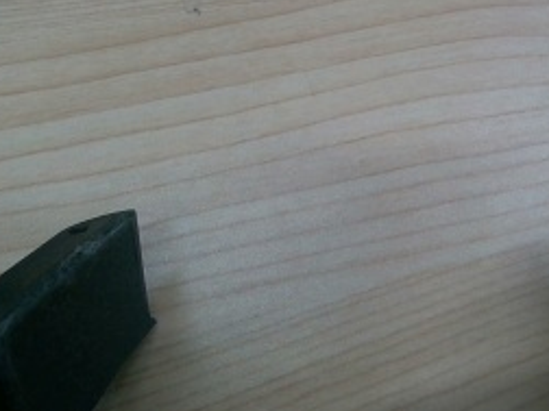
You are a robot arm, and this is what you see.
Operator: Which has the larger depth value, the spot at [179, 70] or the spot at [293, 253]? Answer in a sentence.
Robot: The spot at [179, 70] sits farther back.
Operator: Which has the larger depth value, the spot at [160, 153] or the spot at [382, 385]? Answer in a sentence.
Robot: The spot at [160, 153] sits farther back.
Operator: Along the viewing direction, how far away is the spot at [29, 218] in mm? Tell me briefly.
Robot: About 111mm from the camera.
Operator: camera to the spot at [371, 103] distance pls
Give it in mm. Tell me briefly.
Robot: Somewhere near 119mm.
Operator: Give an estimate of the distance between the spot at [293, 253] and the spot at [29, 218]. Give it in mm. Tell me briefly.
Robot: approx 59mm
